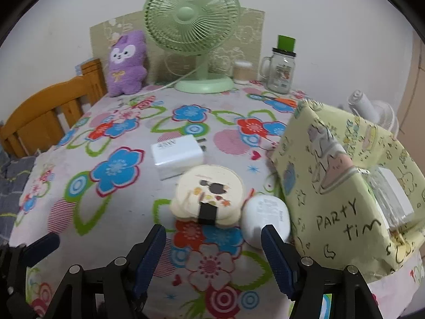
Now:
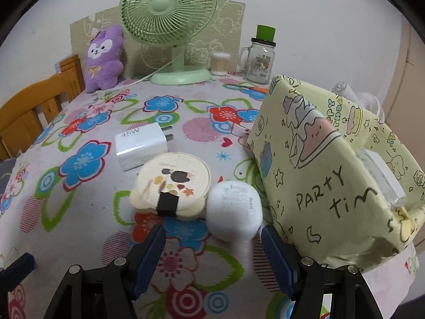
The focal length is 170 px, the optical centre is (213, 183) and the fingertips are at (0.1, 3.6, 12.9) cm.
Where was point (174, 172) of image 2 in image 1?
[211, 184]
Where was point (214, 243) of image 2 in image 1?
[248, 248]
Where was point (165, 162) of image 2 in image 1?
[202, 174]
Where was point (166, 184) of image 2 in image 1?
[205, 195]
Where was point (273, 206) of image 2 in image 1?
[294, 222]
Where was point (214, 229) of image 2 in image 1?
[248, 237]
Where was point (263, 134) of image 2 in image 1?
[287, 154]
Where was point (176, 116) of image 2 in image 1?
[206, 127]
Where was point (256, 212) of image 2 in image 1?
[285, 224]
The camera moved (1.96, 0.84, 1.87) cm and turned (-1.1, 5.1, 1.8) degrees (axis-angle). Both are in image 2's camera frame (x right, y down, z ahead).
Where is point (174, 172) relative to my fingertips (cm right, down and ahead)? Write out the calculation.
Match in image 1: (211, 184)
Lens distortion: small
With the camera's turn undone = (211, 184) rotated by (1.1, -5.1, -1.8) degrees = (196, 181)
Disparity in x = 196 − 174 = 22 px
Pixels from centre = 196 − 213 = -17 px
Depth = (focal length × move right − pixels from centre × move ahead) ÷ disparity = (170 × 1.96 − (-17) × 1.87) ÷ 22 = (333.2 − (-31.79)) ÷ 22 = 364.99 ÷ 22 = 16.6 cm
Right of the camera = (x − centre x) × depth ÷ focal length = (174 − 213) × 16.6 ÷ 170 = -3.8 cm
Down from the camera = (y − centre y) × depth ÷ focal length = (172 − 183) × 16.6 ÷ 170 = -1.1 cm
Offset = (right, down, depth) − fingertips = (-3.8, -1.1, 16.6) − (0.1, 3.6, 12.9) = (-3.9, -4.7, 3.7) cm
Between the fingers? no
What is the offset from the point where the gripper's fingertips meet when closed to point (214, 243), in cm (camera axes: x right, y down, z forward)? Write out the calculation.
Match in image 1: (248, 248)
Lens distortion: too large to triangulate
Depth ≈ 12.8 cm
Right of the camera ≈ 0.1 cm
Down from the camera ≈ 4.7 cm
Offset = (right, down, depth) − fingertips = (0.1, 4.7, 12.8) − (0.1, 3.6, 12.9) = (0.0, 1.1, -0.1) cm
Between the fingers? yes
